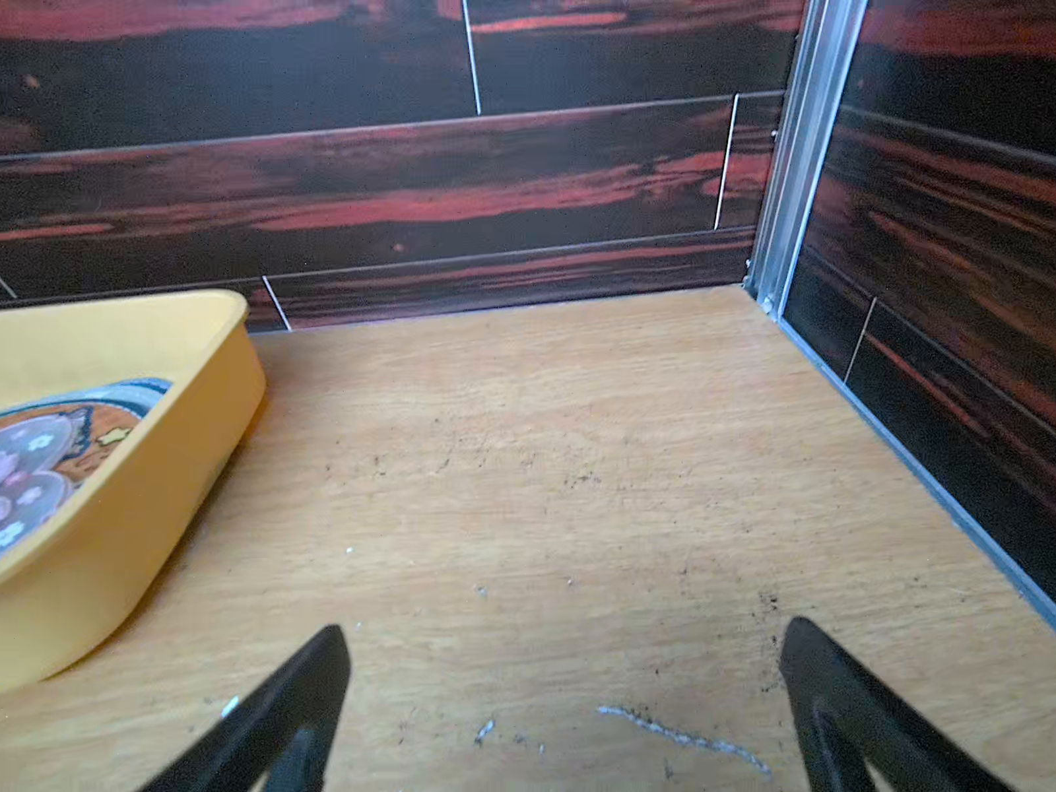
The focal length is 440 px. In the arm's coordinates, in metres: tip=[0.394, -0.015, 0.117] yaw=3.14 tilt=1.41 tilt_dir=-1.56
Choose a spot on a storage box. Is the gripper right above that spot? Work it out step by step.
Storage box: at (119, 521)
Where the gripper would land: below the picture
Gap right in the picture ~ -0.194 m
Gap up in the picture ~ 0.080 m
Picture right, in the arm's axes = (cos(yaw), sin(yaw)) = (cos(3.14), sin(3.14)) = (-1.000, 0.002)
Picture up, in the arm's axes = (-sin(yaw), cos(yaw)) = (-0.002, -1.000)
Move = gap right * picture right + gap up * picture up = -0.194 * (-1.000, 0.002) + 0.080 * (-0.002, -1.000) = (0.194, -0.080) m
Target = tip + move = (0.394, -0.015) + (0.194, -0.080) = (0.588, -0.095) m
Length of the move = sqrt(0.194**2 + (-0.080)**2) = 0.210 m
Lined up (within 0.02 m)? 0.210 >= 0.02, so no
